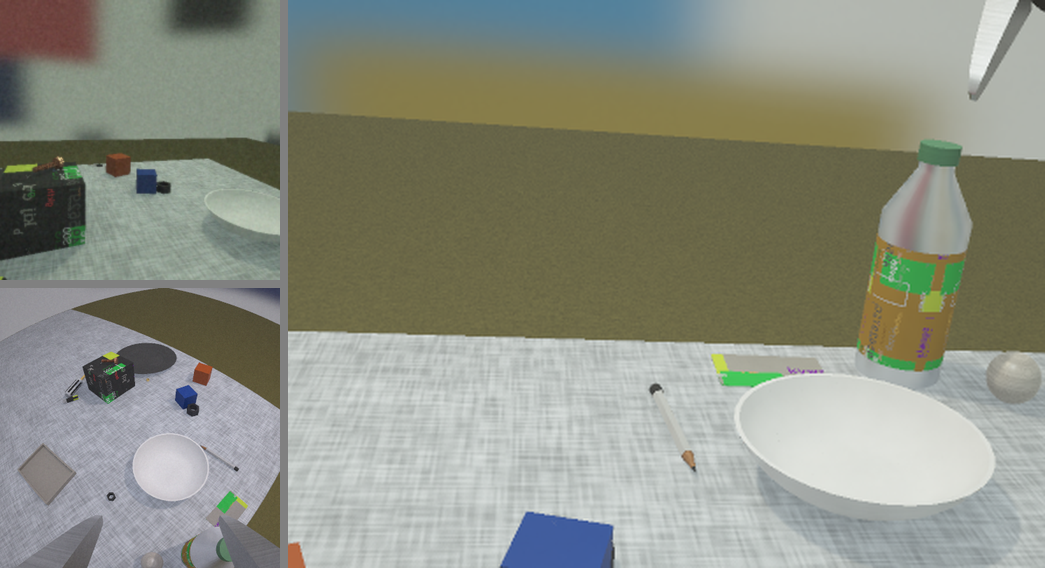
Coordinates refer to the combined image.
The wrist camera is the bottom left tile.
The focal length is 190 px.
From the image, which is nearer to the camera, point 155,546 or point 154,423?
point 155,546

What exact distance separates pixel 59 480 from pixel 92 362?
0.342 meters

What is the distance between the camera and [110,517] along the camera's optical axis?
353 mm

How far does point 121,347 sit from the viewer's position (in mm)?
774

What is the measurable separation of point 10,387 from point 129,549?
743mm

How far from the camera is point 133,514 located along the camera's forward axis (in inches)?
13.94

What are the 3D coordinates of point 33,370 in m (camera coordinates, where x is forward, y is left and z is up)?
(0.727, 0.465, 0.248)

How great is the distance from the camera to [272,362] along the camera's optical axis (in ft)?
6.524

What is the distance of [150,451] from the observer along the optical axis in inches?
16.72

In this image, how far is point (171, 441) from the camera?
1.415ft

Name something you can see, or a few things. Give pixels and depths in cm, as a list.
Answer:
- nut (109, 494): 37.8 cm
- tray (46, 473): 41.8 cm
- bottle (207, 553): 17.5 cm
- bowl (171, 466): 41.1 cm
- pencil (220, 458): 40.8 cm
- ball (152, 562): 26.0 cm

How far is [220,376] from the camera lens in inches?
24.18

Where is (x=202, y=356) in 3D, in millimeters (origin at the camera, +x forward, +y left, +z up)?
(2034, -699, 836)

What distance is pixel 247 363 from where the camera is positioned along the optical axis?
195.1 cm

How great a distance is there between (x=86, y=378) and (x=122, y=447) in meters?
0.251

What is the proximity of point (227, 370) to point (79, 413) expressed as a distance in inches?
70.89
